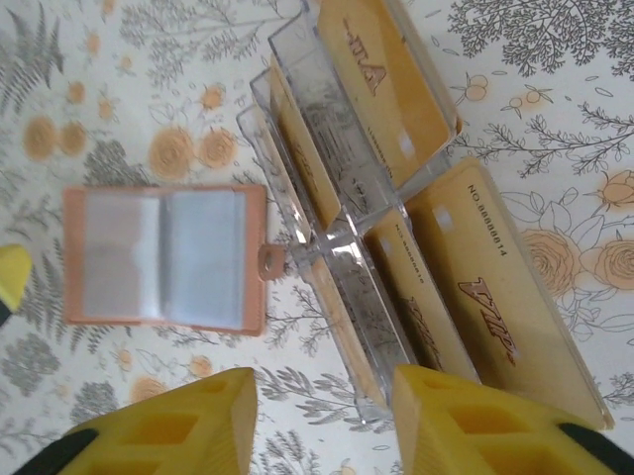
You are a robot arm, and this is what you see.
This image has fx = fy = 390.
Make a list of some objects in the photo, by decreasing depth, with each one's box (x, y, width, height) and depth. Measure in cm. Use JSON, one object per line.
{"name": "clear plastic card holder", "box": [237, 105, 84, 148], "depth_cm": 27.0}
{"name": "clear plastic card holder", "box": [269, 4, 135, 226], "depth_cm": 24.5}
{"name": "clear plastic card holder", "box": [307, 276, 84, 148], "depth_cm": 24.4}
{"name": "gold VIP card", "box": [270, 56, 71, 174], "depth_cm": 20.0}
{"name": "gold VIP card", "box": [365, 210, 114, 171], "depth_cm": 15.9}
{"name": "gold VIP card", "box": [318, 0, 141, 188], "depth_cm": 13.6}
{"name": "gold VIP card", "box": [406, 158, 207, 270], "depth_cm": 12.9}

